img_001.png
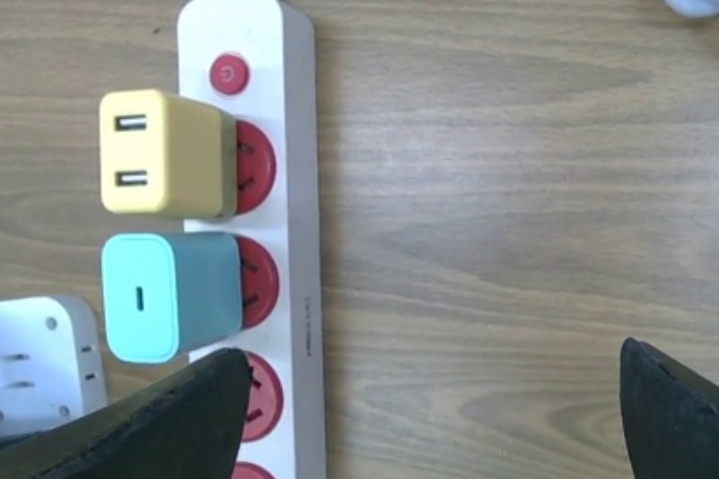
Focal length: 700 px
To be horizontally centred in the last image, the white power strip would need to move right.
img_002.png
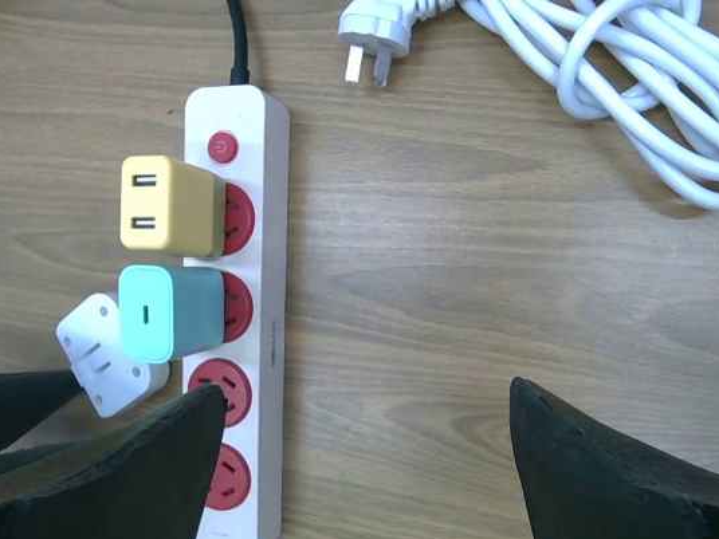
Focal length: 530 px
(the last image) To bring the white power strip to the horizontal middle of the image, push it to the right.
